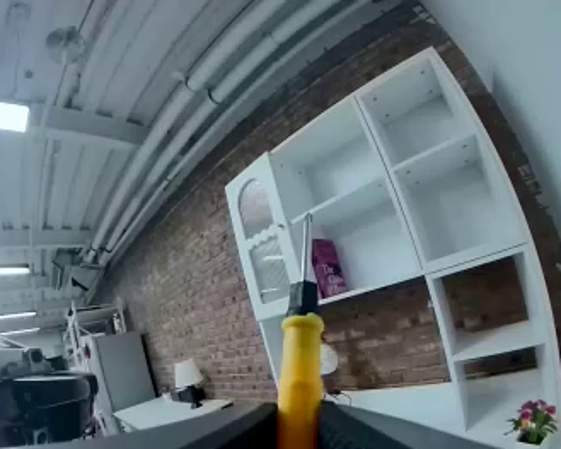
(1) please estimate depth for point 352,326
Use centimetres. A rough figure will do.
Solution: about 112 cm
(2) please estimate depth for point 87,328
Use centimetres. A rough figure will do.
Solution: about 293 cm
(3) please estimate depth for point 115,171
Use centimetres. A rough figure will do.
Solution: about 239 cm
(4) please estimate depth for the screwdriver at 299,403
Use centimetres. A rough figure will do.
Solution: about 9 cm
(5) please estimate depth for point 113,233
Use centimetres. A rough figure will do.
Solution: about 267 cm
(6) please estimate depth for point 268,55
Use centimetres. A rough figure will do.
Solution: about 132 cm
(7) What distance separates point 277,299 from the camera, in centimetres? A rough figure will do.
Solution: about 102 cm
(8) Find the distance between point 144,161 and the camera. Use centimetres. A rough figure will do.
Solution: about 181 cm
